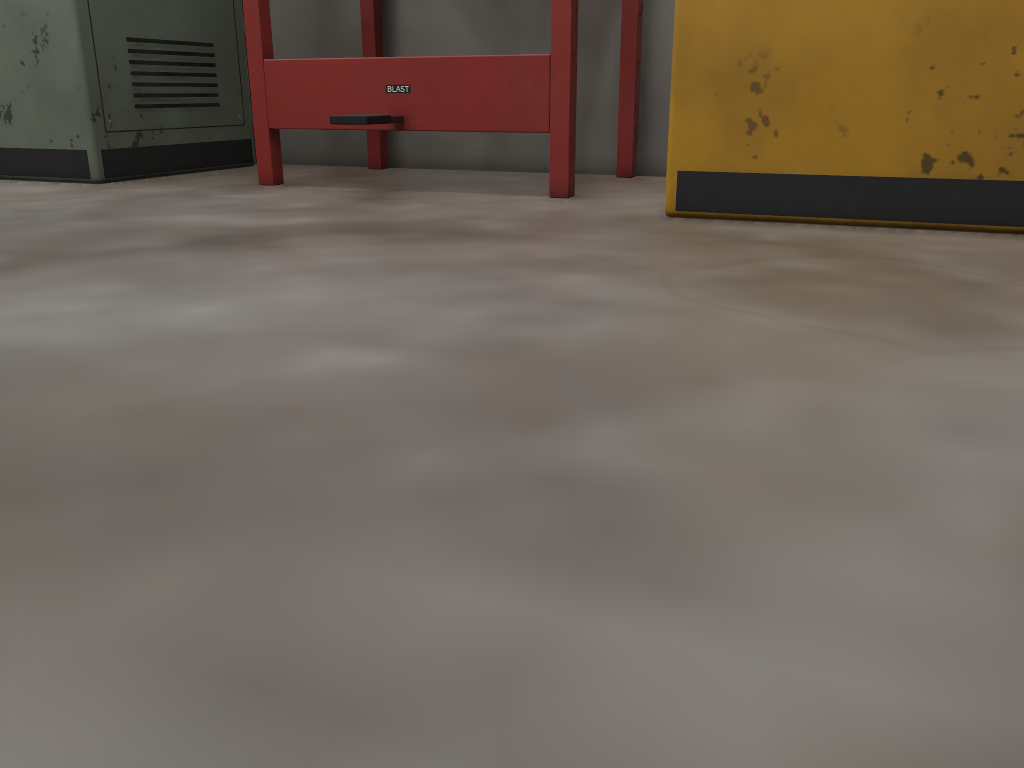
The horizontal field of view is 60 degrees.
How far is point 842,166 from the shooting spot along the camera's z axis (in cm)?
131.8

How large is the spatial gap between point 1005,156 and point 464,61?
3.121 ft

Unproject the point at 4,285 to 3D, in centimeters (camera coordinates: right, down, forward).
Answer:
(-53.8, -10.4, 94.7)

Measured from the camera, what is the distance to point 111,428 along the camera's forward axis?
54.2cm

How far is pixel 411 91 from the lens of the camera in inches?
69.31

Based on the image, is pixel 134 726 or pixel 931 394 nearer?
pixel 134 726

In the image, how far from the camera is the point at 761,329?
763mm

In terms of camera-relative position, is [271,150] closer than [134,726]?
No

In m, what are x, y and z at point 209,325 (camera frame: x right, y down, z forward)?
(-0.265, -0.051, 0.781)

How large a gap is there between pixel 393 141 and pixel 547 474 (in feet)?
6.754

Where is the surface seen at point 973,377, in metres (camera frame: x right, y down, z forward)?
(0.328, -0.005, 0.634)

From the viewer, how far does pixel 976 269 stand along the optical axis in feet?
3.338

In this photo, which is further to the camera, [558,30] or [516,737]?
[558,30]

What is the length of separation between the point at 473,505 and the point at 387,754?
6.89 inches

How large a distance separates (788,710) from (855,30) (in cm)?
120.7

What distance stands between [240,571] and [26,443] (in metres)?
0.222

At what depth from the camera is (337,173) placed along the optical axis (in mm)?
2247

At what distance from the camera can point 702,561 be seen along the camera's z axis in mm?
387

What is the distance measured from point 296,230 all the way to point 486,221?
29.3 centimetres

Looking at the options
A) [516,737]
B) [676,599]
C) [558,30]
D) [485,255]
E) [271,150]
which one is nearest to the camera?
[516,737]

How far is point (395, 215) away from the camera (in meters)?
1.477

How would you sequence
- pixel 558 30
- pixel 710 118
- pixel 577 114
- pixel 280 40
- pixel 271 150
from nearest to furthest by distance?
pixel 710 118 → pixel 558 30 → pixel 271 150 → pixel 577 114 → pixel 280 40

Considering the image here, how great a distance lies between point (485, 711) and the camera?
0.963 ft
